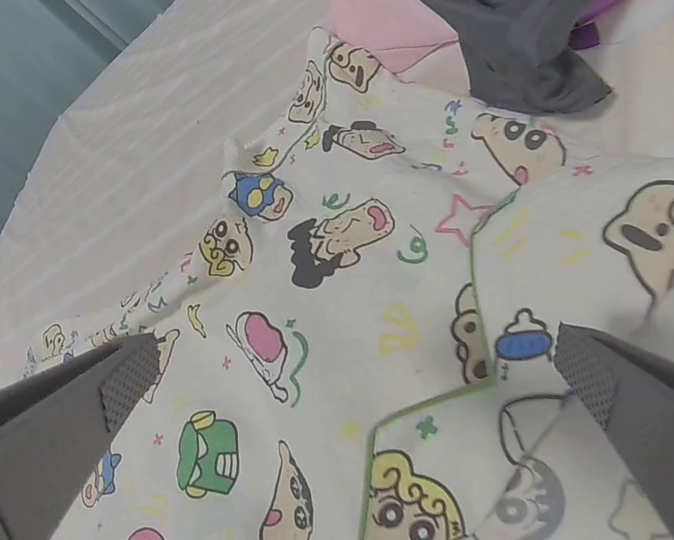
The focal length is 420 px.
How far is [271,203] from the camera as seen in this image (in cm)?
26.4

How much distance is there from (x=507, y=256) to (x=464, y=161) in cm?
5.8

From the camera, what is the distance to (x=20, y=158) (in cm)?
166.3

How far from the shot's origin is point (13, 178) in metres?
1.749

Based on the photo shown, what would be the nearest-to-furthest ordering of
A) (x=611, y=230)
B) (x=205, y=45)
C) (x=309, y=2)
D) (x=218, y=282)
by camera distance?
(x=611, y=230)
(x=218, y=282)
(x=309, y=2)
(x=205, y=45)

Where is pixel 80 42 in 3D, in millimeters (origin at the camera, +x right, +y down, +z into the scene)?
(-984, -778, 1264)

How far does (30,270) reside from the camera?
1.997 feet

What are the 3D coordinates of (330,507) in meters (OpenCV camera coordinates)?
(-0.003, 0.096, 0.168)

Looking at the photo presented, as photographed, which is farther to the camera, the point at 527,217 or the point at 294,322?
the point at 294,322

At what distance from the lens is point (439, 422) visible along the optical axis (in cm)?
15.3

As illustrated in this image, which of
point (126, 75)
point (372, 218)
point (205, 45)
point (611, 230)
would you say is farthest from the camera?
point (126, 75)

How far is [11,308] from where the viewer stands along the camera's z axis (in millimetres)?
593

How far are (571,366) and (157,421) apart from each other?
0.770ft

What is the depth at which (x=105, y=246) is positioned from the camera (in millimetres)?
445

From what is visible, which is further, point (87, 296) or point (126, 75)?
point (126, 75)

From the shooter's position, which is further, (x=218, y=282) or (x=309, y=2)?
(x=309, y=2)

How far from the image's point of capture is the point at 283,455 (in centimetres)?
19.2

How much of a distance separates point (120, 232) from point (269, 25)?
0.296 metres

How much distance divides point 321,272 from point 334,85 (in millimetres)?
129

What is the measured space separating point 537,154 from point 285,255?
13.5 centimetres

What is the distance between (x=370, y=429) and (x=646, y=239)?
119 mm

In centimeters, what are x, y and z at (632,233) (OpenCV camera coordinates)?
(9.4, -0.6, 11.9)

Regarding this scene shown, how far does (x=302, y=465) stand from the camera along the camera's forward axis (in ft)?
0.603
